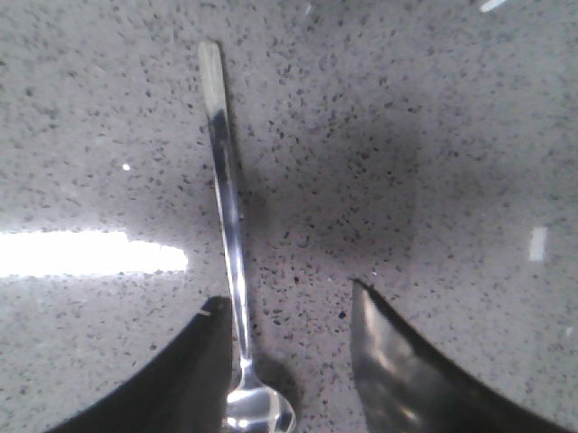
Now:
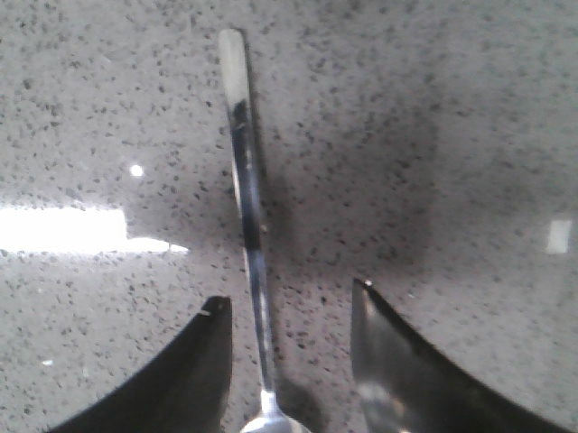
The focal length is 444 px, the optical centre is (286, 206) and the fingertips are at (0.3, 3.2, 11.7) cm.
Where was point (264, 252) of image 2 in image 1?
[241, 237]
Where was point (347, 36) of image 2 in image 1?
[310, 45]
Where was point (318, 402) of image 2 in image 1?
[293, 375]
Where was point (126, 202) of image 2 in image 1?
[117, 194]
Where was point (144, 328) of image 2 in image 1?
[133, 310]
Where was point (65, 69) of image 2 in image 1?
[63, 78]
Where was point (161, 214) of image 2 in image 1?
[148, 204]
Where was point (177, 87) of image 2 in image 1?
[162, 91]
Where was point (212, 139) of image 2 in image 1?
[194, 137]
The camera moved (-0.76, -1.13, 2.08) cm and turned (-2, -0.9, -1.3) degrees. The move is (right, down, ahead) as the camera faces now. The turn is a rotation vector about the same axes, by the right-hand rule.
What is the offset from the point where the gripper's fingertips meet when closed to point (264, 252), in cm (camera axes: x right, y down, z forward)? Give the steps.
In image 1: (241, 237)
Lens distortion: small
Without the rotation = (241, 237) rotated by (2, 0.9, 1.3) degrees = (248, 220)
Shift in y = 220 - 252 = -32 px
Pixels from centre = 220 - 206 = 14 px
Depth = (focal length * move down - pixels from centre * move ahead) / shift = (444 * (-1.13) - 14 * 2.08) / (-32) = (-501.72 - 29.12) / (-32) = -530.84 / (-32) = 16.6 cm
Right of the camera = (x - centre x) * depth / focal length = (264 - 286) * 16.6 / 444 = -0.8 cm
Down from the camera = (y - centre y) * depth / focal length = (252 - 206) * 16.6 / 444 = 1.7 cm
From the fingertips = (right, down, depth) - fingertips = (-0.8, 1.7, 16.6) - (0.3, 3.2, 11.7) = (-1.1, -1.5, 4.9) cm
Is that point where the fingertips would close? no
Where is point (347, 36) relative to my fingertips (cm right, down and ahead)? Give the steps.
In image 1: (310, 45)
Lens distortion: small
Without the rotation = (310, 45) rotated by (2, 0.9, 1.3) degrees = (321, 28)
Shift in x = 321 - 347 = -26 px
Pixels from centre = 321 - 286 = 35 px
Depth = (focal length * move right - pixels from centre * move ahead) / shift = (444 * (-0.76) - 35 * 2.08) / (-26) = (-337.44 - 72.8) / (-26) = -410.24 / (-26) = 15.8 cm
Right of the camera = (x - centre x) * depth / focal length = (347 - 286) * 15.8 / 444 = 2.2 cm
Down from the camera = (y - centre y) * depth / focal length = (36 - 206) * 15.8 / 444 = -6.0 cm
From the fingertips = (right, down, depth) - fingertips = (2.2, -6.0, 15.8) - (0.3, 3.2, 11.7) = (1.9, -9.2, 4.1) cm
Is that point where the fingertips would close? no
